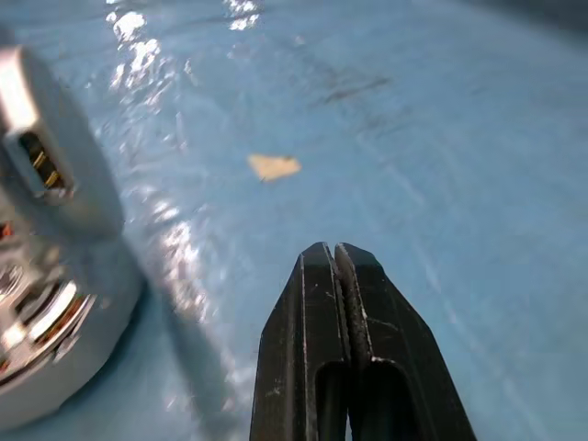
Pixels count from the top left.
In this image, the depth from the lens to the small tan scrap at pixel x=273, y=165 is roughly 219mm.
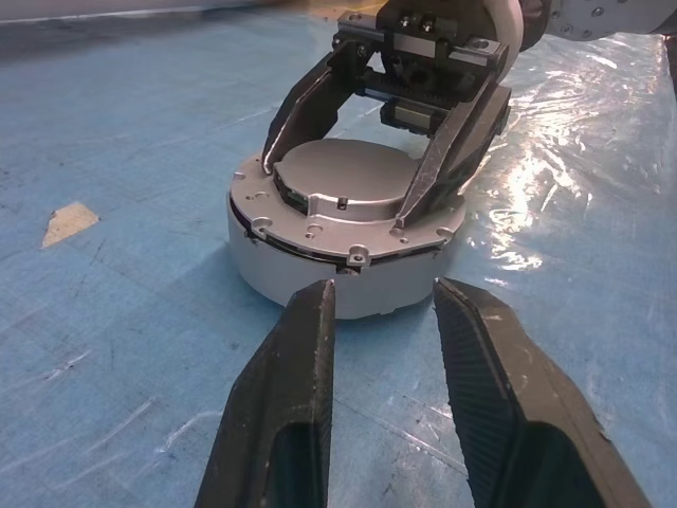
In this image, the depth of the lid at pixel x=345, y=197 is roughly 148mm.
